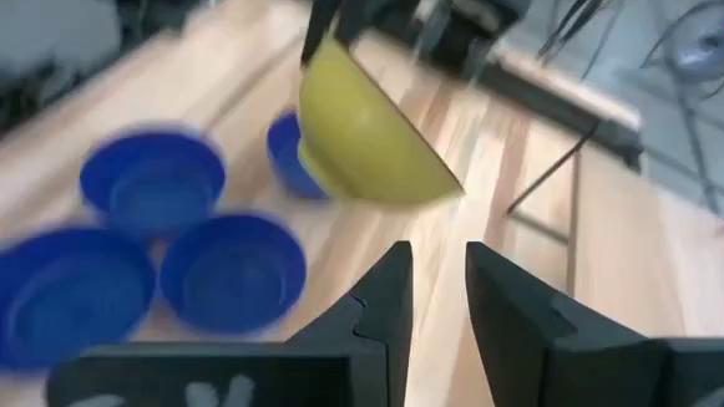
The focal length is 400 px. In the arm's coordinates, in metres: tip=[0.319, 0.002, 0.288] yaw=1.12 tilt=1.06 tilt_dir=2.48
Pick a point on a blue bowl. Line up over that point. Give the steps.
Blue bowl: pixel (233, 270)
Going straight down, the gripper lands: below the image
Gap right in the image ≈ -0.066 m
Gap up in the image ≈ 0.117 m
Image right, in the arm's axes = (cos(yaw), sin(yaw)) = (cos(1.12), sin(1.12)) = (0.436, 0.900)
Image up, in the arm's axes = (-sin(yaw), cos(yaw)) = (-0.900, 0.436)
Move = gap right × image right + gap up × image up = -0.066 × (0.436, 0.900) + 0.117 × (-0.900, 0.436) = (-0.134, -0.008) m
Target = tip + move = (0.319, 0.002) + (-0.134, -0.008) = (0.185, -0.006) m
Length of the move = √((-0.134)² + (-0.008)²) = 0.134 m
Lined up before the move (within 0.02 m)? 0.134 ≥ 0.02, so no
